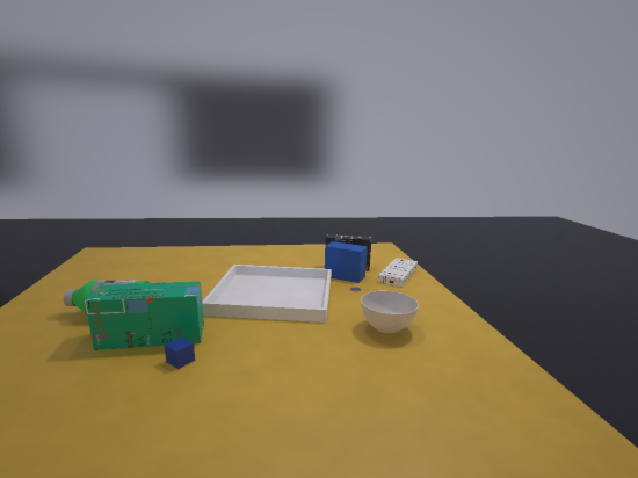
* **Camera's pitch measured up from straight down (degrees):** 75
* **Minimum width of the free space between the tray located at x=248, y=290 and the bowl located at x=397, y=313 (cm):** 6
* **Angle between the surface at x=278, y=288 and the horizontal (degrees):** 0
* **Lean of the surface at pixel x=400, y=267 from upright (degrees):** 90
